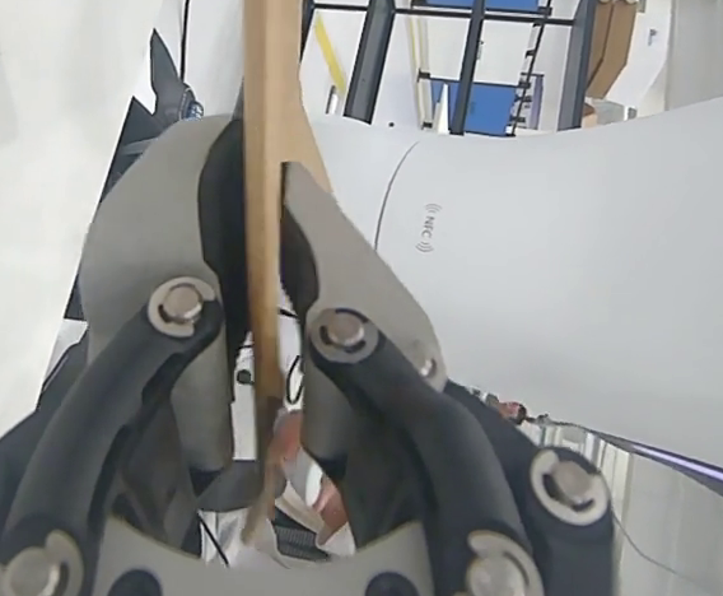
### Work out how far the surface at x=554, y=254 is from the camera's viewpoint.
431 millimetres.

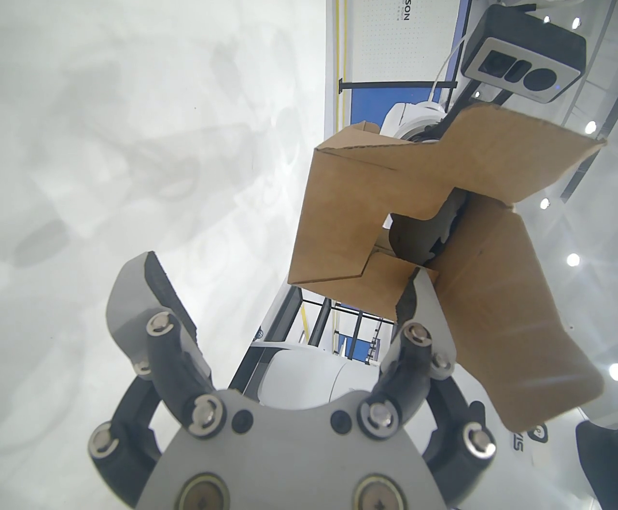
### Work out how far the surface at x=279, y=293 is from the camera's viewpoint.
2187 millimetres.

